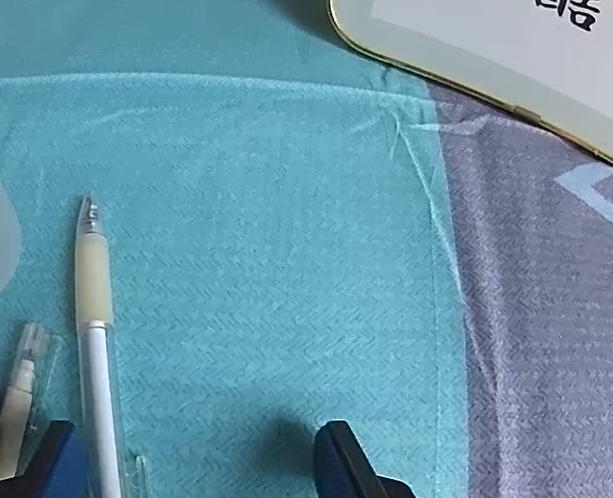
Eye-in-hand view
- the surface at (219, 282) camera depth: 0.152 meters
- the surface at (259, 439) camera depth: 0.127 meters
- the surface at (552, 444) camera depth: 0.134 meters
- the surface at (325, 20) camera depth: 0.243 meters
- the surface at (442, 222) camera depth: 0.174 meters
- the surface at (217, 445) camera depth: 0.125 meters
